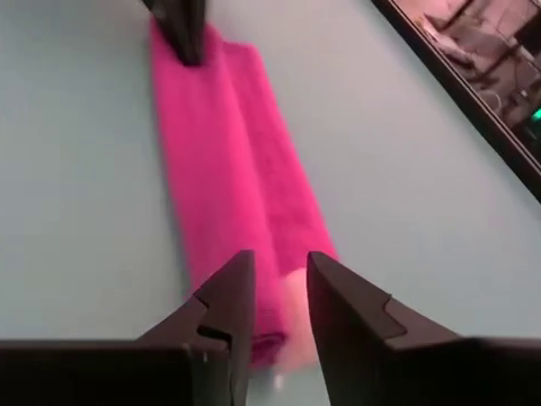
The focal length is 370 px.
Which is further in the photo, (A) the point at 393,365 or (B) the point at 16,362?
(A) the point at 393,365

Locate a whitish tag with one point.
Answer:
(299,337)

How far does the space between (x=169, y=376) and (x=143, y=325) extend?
5.60 inches

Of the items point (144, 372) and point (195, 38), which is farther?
point (195, 38)

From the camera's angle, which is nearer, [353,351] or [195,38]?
[353,351]

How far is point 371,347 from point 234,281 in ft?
0.103

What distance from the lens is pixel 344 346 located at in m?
0.078

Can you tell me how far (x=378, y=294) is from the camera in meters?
0.077

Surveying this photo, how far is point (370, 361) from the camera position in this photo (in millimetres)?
66

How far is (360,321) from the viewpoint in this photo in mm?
69

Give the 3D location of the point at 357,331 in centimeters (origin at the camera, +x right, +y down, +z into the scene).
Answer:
(1.6, 2.4, 7.0)

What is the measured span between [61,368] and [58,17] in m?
0.301

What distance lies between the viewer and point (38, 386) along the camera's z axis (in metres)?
0.034

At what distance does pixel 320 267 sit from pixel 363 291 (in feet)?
0.052

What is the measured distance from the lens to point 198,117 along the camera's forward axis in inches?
9.19

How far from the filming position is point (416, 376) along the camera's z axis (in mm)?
52

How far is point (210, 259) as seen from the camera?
0.185 meters

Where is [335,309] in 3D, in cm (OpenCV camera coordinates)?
(1.4, 2.3, 8.2)
